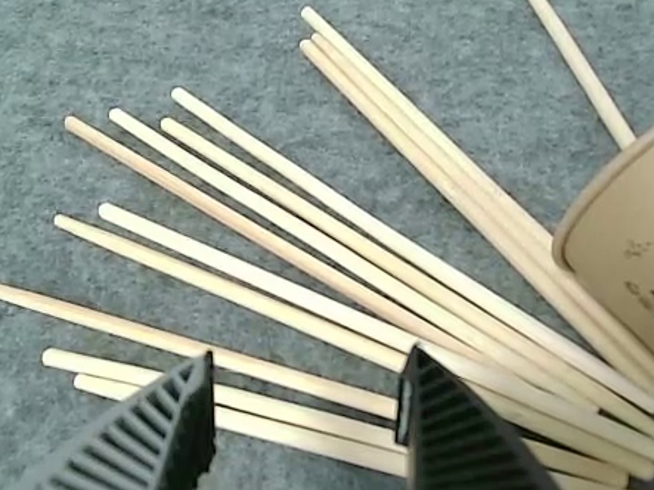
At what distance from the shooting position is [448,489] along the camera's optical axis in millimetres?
90

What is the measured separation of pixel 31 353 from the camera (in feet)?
0.65

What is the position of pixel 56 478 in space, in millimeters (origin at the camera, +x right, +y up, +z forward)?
(-38, -33, 91)

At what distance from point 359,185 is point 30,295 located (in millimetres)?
114

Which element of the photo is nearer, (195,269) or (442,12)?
(195,269)

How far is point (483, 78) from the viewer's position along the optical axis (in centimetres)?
25.1

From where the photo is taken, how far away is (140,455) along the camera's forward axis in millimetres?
97

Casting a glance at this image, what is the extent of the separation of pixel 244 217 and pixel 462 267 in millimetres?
71

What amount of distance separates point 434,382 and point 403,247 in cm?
9.5

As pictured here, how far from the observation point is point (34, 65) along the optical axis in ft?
0.89

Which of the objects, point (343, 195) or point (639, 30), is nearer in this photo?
point (343, 195)

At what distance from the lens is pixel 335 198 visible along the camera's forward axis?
22.1cm

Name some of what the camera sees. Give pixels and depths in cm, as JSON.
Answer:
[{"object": "chopsticks", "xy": [284, 248], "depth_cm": 21.1}]

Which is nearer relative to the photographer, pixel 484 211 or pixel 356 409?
pixel 356 409

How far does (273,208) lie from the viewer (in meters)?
0.22

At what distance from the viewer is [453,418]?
10.6 cm

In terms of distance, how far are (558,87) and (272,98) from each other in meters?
0.10

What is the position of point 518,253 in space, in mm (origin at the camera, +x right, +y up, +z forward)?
(57, -2, 206)
